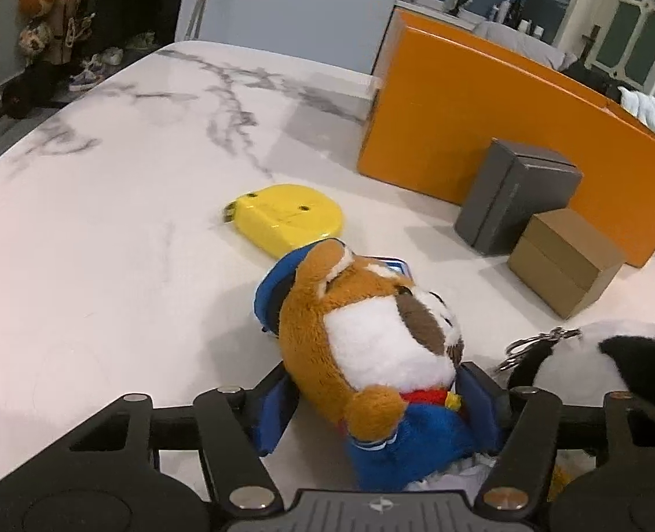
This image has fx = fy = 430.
Depth of the red panda plush at column 375, row 338 from the viewer (m)?
Roughly 0.120 m
What's the difference between how far point column 279, row 33 is and how far the marble table at column 91, row 228 is from the camera (m)?
Roughly 1.484 m
Is point column 125, row 419 or is point column 298, row 297 the farther one from the camera?
Point column 298, row 297
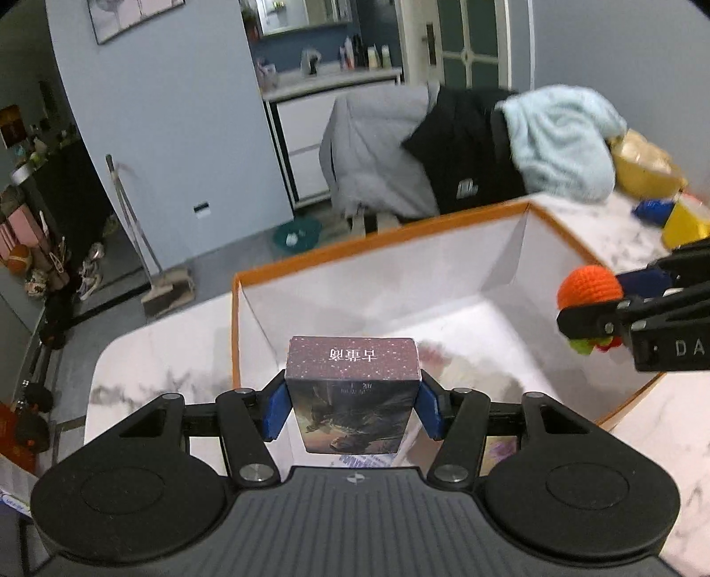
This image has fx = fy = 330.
Depth of the card box at column 352, row 391 from the viewer (m)?
Roughly 0.125 m
What's the difference between how far point column 246, row 104 is and how far point column 432, row 332 is from the camera (m)?
Roughly 0.999 m
Is point column 206, row 71 or is point column 239, row 457 the farther one from the camera?
Point column 206, row 71
